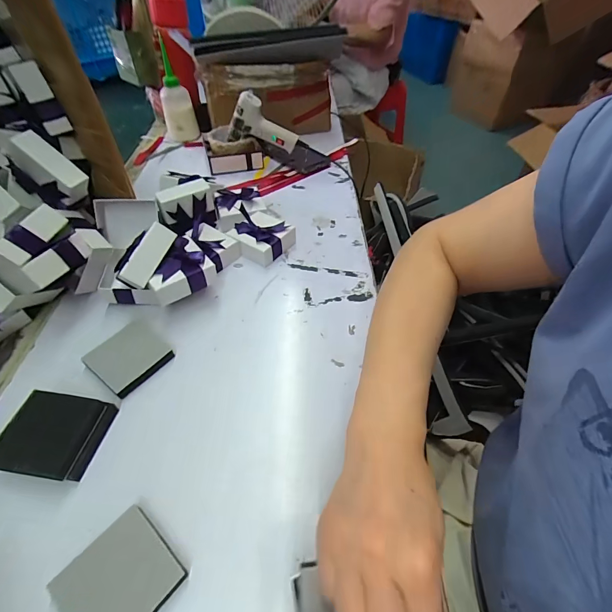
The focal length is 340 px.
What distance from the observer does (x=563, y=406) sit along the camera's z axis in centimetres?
17.8

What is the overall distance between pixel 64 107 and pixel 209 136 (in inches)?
10.15

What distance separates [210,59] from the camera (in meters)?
0.586

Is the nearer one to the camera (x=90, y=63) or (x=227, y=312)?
(x=227, y=312)

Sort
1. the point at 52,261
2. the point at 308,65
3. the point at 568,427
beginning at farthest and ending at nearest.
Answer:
1. the point at 308,65
2. the point at 52,261
3. the point at 568,427

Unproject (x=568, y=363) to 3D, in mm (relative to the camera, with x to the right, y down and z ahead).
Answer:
(146, 32, 187)

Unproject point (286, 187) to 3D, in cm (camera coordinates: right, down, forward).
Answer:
(-3.5, -20.9, 59.3)

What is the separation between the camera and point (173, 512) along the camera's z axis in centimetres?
27.0

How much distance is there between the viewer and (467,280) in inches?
11.04

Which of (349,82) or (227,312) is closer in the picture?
(227,312)

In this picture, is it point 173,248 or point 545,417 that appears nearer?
point 545,417

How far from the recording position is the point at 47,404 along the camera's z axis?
0.298 meters

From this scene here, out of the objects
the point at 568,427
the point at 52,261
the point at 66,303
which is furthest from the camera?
the point at 66,303

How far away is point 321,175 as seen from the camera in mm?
633

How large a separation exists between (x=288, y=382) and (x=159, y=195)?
0.301 meters

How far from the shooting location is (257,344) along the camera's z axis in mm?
375

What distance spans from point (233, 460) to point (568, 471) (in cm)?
24.3

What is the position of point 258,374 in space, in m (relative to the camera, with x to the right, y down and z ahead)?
(-0.049, 0.072, 0.350)

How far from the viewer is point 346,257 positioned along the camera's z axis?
0.473 metres

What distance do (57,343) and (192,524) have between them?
0.810 feet

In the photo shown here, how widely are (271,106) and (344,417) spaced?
0.624 meters

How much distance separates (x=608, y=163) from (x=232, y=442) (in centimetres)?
33.2

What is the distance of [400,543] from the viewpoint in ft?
0.561
